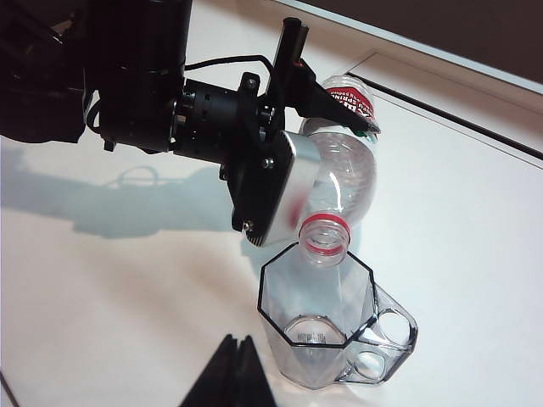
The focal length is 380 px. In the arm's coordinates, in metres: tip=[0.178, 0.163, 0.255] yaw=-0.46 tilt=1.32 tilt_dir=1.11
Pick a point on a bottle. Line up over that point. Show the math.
Bottle: pixel (344, 186)
Where the gripper would land: below the image
Error right in the image ≈ 0.051 m
Error up in the image ≈ 0.145 m
Image right, in the arm's axes = (cos(yaw), sin(yaw)) = (cos(-0.46), sin(-0.46)) = (0.896, -0.444)
Image up, in the arm's axes = (-sin(yaw), cos(yaw)) = (0.444, 0.896)
Move = error right * image right + error up * image up = 0.051 * (0.896, -0.444) + 0.145 * (0.444, 0.896) = (0.110, 0.107) m
New position = tip + move = (0.178, 0.163) + (0.110, 0.107) = (0.288, 0.270) m
Distance to move = sqrt(0.110^2 + 0.107^2) = 0.153 m
Lined up before moving (within 0.02 m)? 0.153 >= 0.02, so no
